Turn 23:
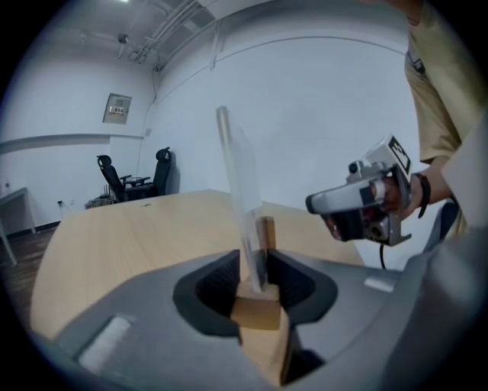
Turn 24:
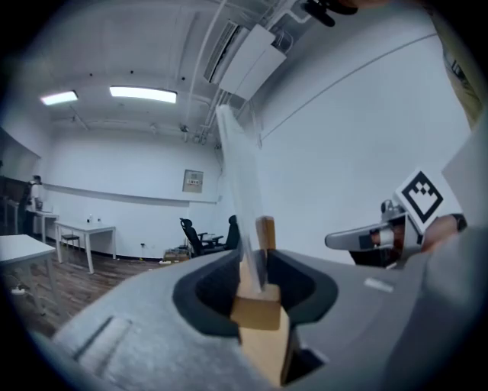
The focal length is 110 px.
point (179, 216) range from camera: 2.36 metres
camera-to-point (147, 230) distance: 1.96 metres
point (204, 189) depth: 2.65 metres
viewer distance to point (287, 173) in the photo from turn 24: 1.05 metres
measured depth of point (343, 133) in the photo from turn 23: 0.49 metres
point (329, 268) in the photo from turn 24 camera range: 0.06 metres
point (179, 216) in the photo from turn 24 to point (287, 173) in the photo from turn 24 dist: 2.43 metres
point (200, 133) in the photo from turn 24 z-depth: 2.38 metres
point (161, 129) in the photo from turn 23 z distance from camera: 1.38 metres
